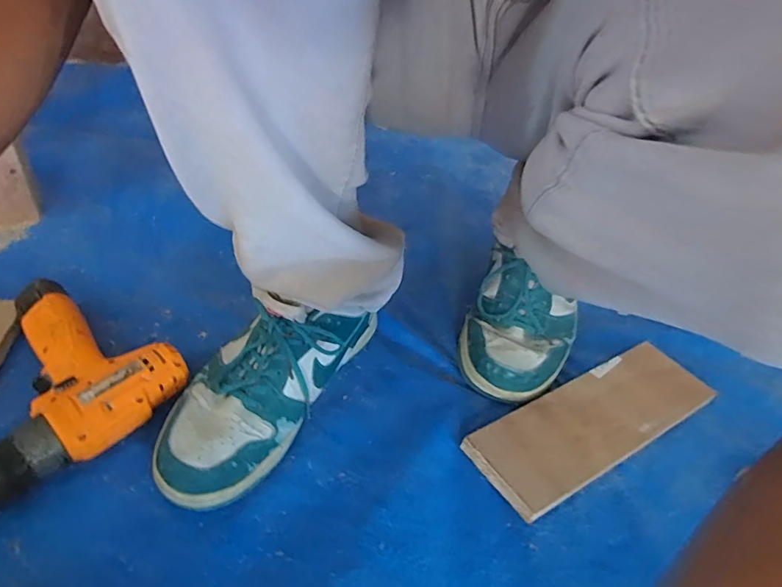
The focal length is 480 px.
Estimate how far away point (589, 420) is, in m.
0.433
